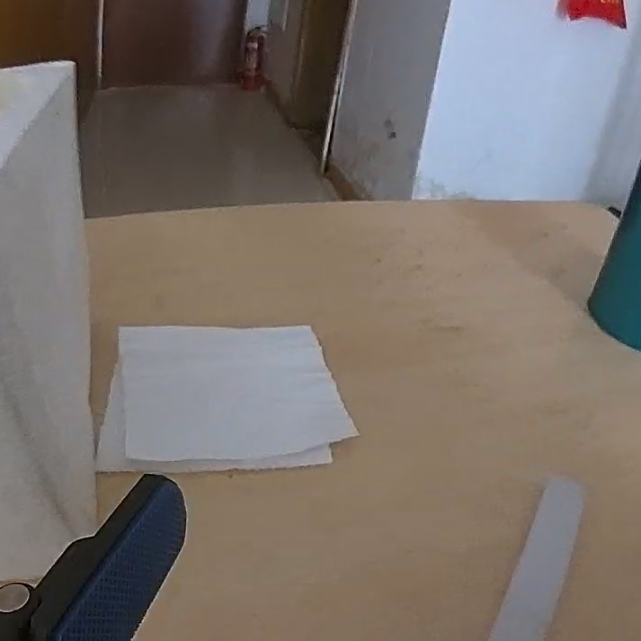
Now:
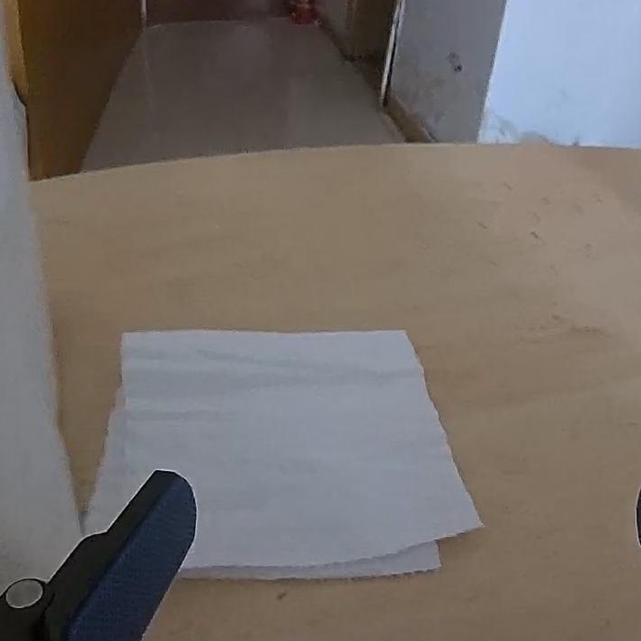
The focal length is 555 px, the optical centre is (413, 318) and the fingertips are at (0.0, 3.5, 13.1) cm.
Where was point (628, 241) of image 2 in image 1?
[494, 268]
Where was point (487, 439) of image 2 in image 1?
[368, 389]
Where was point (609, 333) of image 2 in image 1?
[469, 330]
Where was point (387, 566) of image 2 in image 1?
[296, 460]
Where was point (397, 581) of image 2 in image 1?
[304, 471]
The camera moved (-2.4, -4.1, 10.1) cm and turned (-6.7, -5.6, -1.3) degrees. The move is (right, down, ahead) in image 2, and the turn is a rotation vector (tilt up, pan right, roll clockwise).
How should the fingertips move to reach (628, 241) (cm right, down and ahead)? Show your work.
In image 1: (494, 268)
Lens distortion: too large to triangulate
Depth by eye ≈ 32.6 cm
Right of the camera ≈ 13.4 cm
Down from the camera ≈ -4.8 cm
From the fingertips = (right, down, depth) - fingertips = (13.4, -4.8, 32.6) - (0.0, 3.5, 13.1) = (13.4, -8.3, 19.5) cm
Between the fingers? no
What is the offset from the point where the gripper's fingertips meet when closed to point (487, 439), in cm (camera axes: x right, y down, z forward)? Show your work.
In image 1: (368, 389)
Lens distortion: small
Without the rotation = (368, 389) rotated by (6.7, 5.6, 1.3) degrees = (422, 323)
Disparity in y = 323 - 439 = -116 px
Pixels from centre = 323 - 318 = 5 px
Depth = (focal length * move down - pixels from centre * move ahead) / disparity = (555 * (-4.1) - 5 * 10.1) / (-116) = (-2275.5 - 50.5) / (-116) = -2326 / (-116) = 20.1 cm
Right of the camera = (x - centre x) * depth / focal length = (487 - 413) * 20.1 / 555 = 2.7 cm
Down from the camera = (y - centre y) * depth / focal length = (439 - 318) * 20.1 / 555 = 4.4 cm
From the fingertips = (right, down, depth) - fingertips = (2.7, 4.4, 20.1) - (0.0, 3.5, 13.1) = (2.7, 0.9, 7.0) cm
Between the fingers? no
